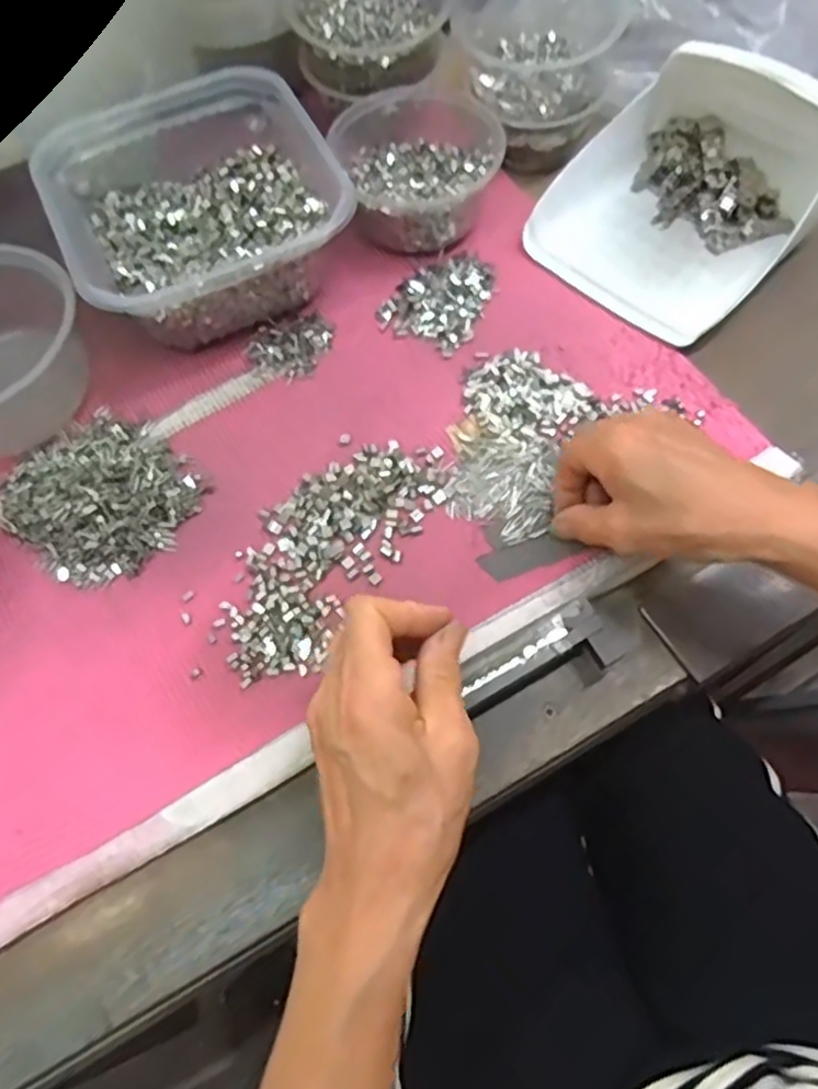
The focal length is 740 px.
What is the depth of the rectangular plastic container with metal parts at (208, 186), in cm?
48.7
